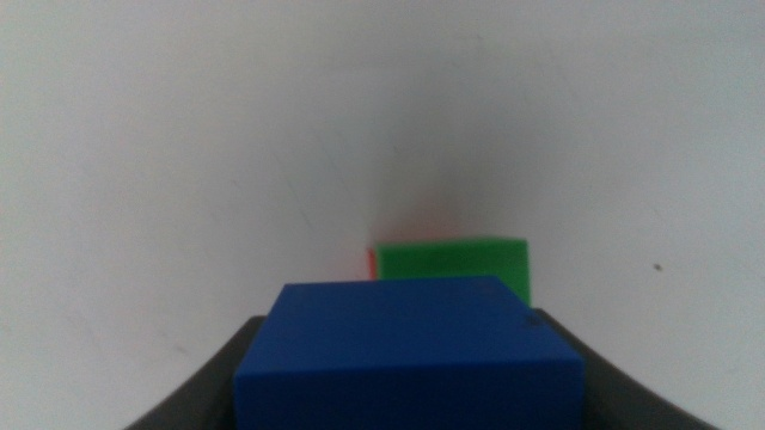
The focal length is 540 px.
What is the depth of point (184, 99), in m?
0.27
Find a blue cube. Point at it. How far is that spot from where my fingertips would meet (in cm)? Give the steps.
Where the fingertips would meet: pixel (400, 356), depth ≈ 11.9 cm
Blue cube: pixel (418, 354), depth ≈ 11.0 cm
Forward = object depth − fingertip depth = 11.0 − 11.9 = -0.9 cm
Right of the fingertips ≈ 0.3 cm
Down from the fingertips ≈ -0.3 cm
Straight-line distance = √(forward² + right² + down²) = √((-0.9)² + 0.3² + (-0.3)²) = 1.0 cm
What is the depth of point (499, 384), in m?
0.10
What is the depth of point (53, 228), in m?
0.26
